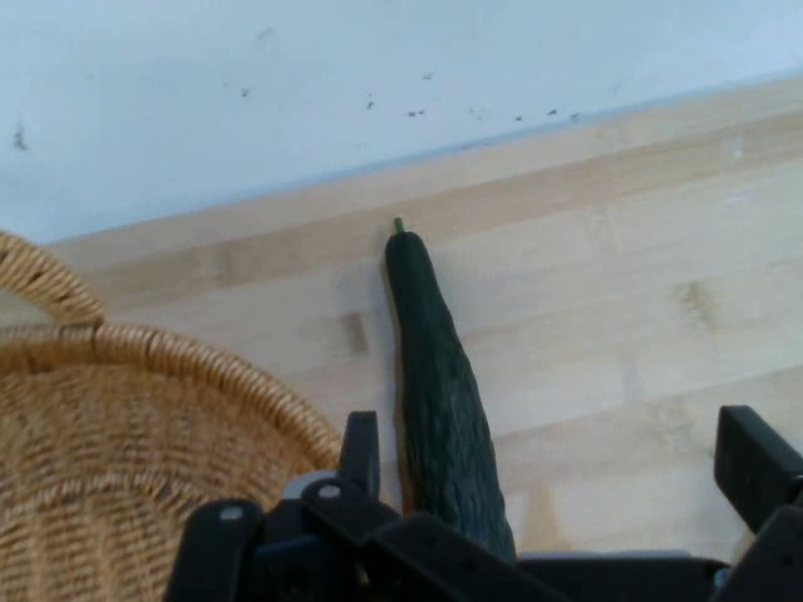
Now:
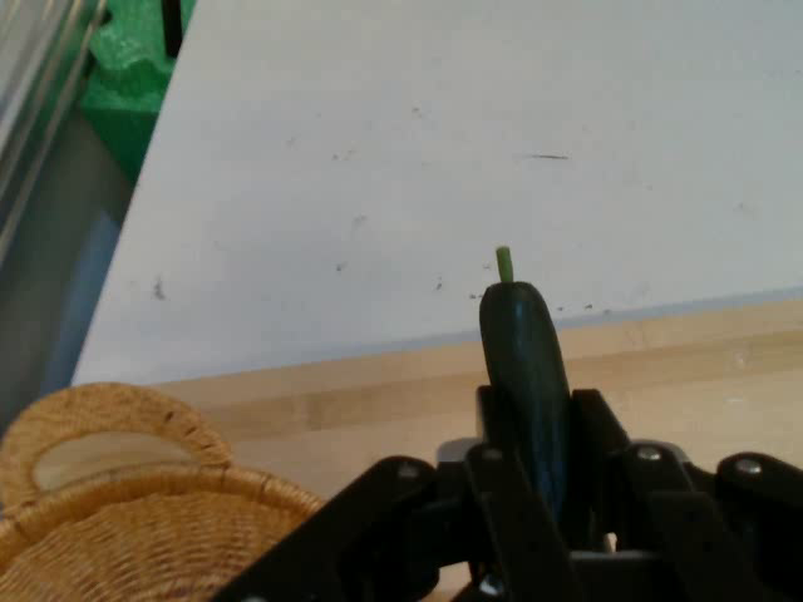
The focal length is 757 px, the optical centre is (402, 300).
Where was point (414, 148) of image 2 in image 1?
out of view
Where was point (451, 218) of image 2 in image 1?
[375, 22]
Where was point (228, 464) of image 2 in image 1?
[100, 322]
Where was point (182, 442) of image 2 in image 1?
[27, 292]
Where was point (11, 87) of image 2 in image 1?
out of view
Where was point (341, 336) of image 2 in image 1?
[252, 176]
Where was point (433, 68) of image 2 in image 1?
out of view
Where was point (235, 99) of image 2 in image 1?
out of view
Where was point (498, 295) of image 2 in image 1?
moved
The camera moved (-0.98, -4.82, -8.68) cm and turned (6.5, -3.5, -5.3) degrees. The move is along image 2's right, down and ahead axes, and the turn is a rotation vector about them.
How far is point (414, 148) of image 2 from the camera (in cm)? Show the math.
Match in image 1: out of view, so can't triangulate
Estimated depth ≈ 55.5 cm
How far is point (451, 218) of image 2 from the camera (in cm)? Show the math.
Match in image 1: (375, 22)
Lens distortion: small
Without the rotation = (375, 22) rotated by (-6.5, 3.5, 5.3) degrees = (442, 117)
Parallax in y = 117 - 218 = -101 px
Pixels from centre = 117 - 300 = -183 px
Depth = (focal length · move down - pixels from centre · move ahead) / parallax = (757 · (-4.82) - (-183) · (-8.68)) / (-101) = (-3648.74 - 1588.44) / (-101) = -5237.18 / (-101) = 51.9 cm
